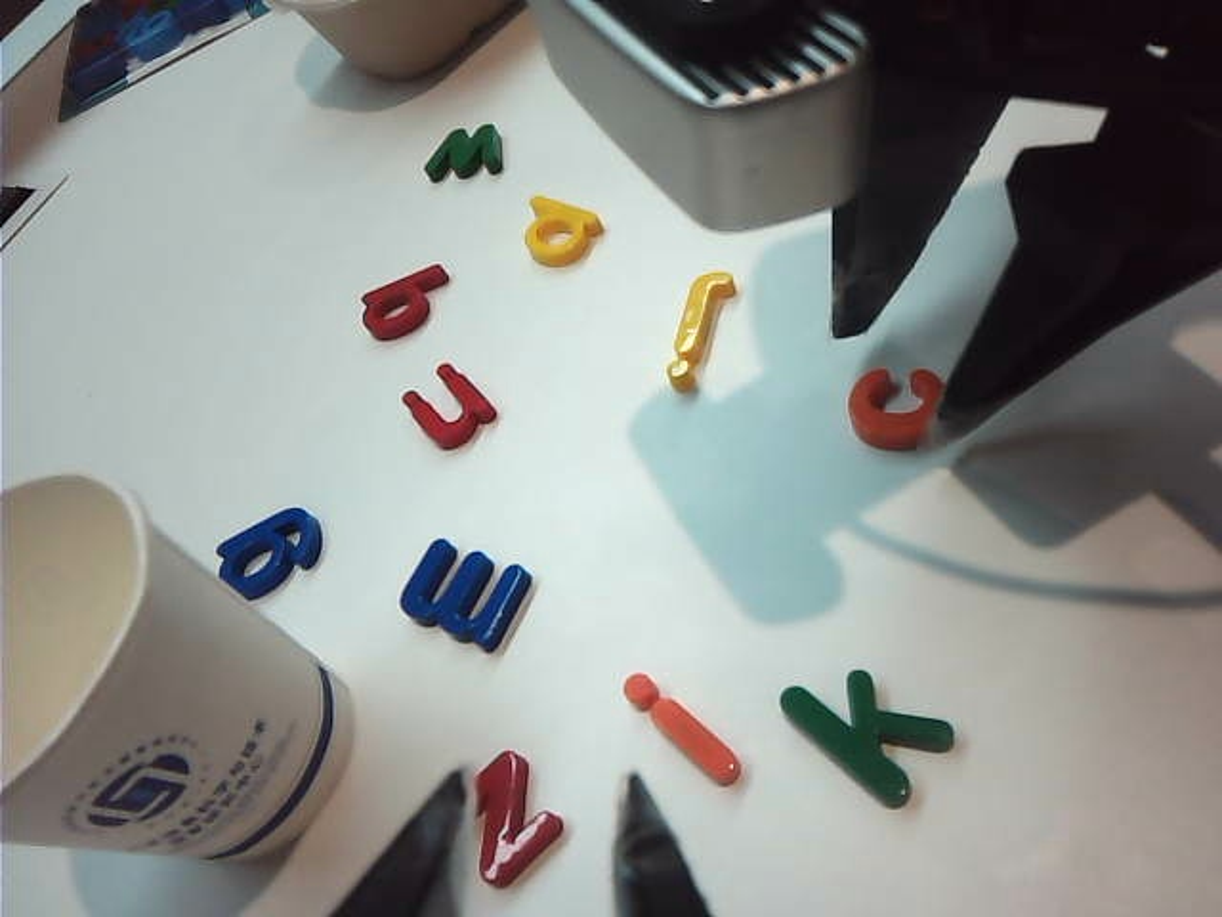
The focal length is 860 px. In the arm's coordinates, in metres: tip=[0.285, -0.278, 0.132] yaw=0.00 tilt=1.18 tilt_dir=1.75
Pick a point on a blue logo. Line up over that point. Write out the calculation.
Blue logo: at (142, 789)
Where the gripper would land: below the picture
Error right in the picture ≈ -0.104 m
Error up in the picture ≈ 0.020 m
Picture right, in the arm's axes = (cos(yaw), sin(yaw)) = (cos(0.00), sin(0.00)) = (1.000, 0.000)
Picture up, in the arm's axes = (-sin(yaw), cos(yaw)) = (0.000, 1.000)
Move = error right · picture right + error up · picture up = -0.104 · (1.000, 0.000) + 0.020 · (0.000, 1.000) = (-0.104, 0.020) m
Target = tip + move = (0.285, -0.278) + (-0.104, 0.020) = (0.181, -0.258) m
Length of the move = √((-0.104)² + 0.020²) = 0.106 m
Lined up already (within 0.02 m)? 0.106 ≥ 0.02, so no
